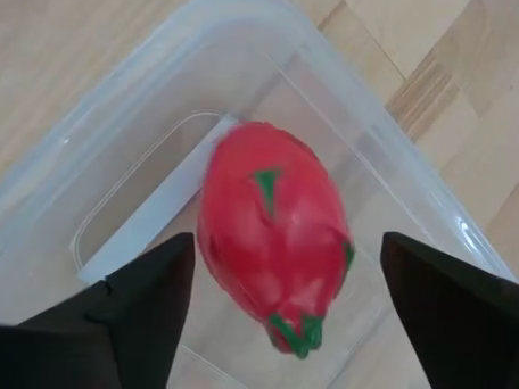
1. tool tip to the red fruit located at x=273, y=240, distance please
19 millimetres
